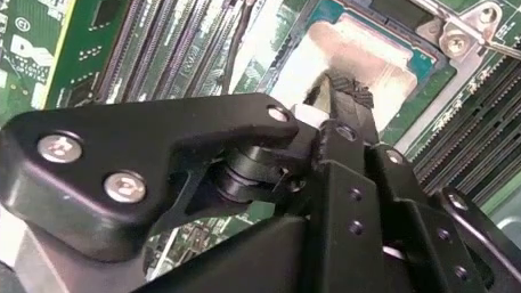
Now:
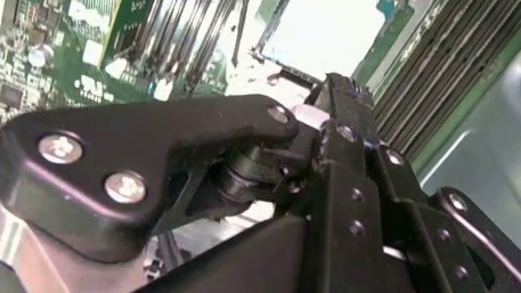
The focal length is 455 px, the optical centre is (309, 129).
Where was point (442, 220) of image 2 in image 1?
on the gripper
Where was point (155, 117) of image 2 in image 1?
on the gripper
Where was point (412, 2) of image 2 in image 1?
[454, 62]
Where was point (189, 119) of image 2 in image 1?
on the gripper
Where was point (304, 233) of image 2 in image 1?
on the gripper
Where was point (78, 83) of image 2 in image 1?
hidden
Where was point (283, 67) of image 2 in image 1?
hidden
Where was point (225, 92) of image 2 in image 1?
hidden
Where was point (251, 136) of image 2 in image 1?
on the gripper
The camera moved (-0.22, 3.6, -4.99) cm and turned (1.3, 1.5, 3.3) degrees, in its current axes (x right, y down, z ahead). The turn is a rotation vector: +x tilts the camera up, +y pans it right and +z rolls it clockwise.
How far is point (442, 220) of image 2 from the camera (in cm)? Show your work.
In image 1: it moves with the camera, so can't triangulate
Depth by eye ~ 10.0 cm
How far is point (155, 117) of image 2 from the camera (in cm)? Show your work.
In image 1: it moves with the camera, so can't triangulate
Depth by eye ~ 8.7 cm
